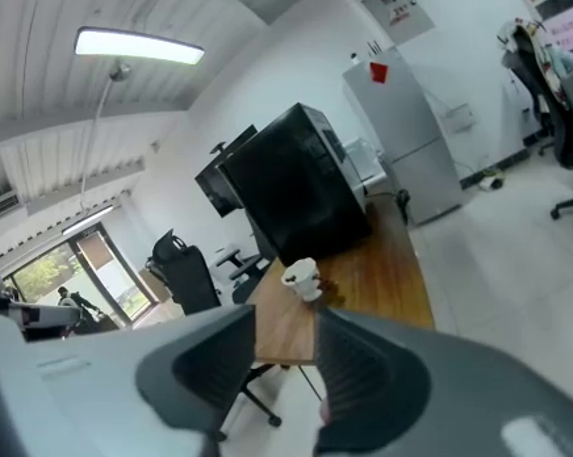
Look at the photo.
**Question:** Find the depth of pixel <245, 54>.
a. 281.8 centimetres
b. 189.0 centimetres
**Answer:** b.

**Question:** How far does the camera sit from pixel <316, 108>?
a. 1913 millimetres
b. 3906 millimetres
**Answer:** a.

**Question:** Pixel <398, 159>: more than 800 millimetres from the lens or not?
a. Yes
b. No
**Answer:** a.

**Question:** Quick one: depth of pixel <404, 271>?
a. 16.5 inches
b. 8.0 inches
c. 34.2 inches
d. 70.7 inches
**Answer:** a.

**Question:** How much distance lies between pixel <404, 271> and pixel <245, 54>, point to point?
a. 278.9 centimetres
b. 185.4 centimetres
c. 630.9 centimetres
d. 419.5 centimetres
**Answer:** a.

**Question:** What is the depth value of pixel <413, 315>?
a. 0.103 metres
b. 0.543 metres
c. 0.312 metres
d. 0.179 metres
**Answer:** c.

